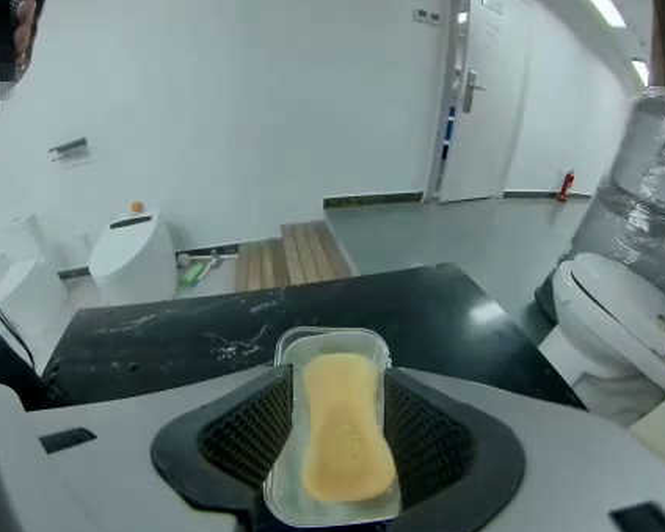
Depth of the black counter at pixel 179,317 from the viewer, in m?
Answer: It's about 0.23 m away.
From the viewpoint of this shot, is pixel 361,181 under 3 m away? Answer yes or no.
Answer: Yes
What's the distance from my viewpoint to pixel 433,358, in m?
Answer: It's roughly 0.20 m from the lens.
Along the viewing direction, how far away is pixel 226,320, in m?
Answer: Estimated at 0.23 m.
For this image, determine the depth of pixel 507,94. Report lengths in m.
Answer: 1.51 m, roughly.
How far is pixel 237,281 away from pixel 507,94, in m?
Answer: Estimated: 2.72 m.
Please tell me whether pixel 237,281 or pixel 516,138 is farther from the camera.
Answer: Pixel 516,138 is more distant.
